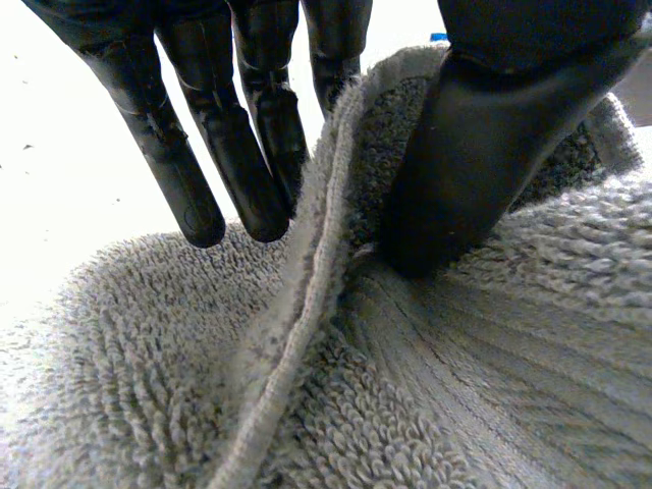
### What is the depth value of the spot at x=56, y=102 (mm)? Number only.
505

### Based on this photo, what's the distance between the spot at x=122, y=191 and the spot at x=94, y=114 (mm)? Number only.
107

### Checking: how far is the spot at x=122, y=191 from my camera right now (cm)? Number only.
56.9

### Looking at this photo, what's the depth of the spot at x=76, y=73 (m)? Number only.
0.523

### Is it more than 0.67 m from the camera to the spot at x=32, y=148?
No.

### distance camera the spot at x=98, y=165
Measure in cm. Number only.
54.4

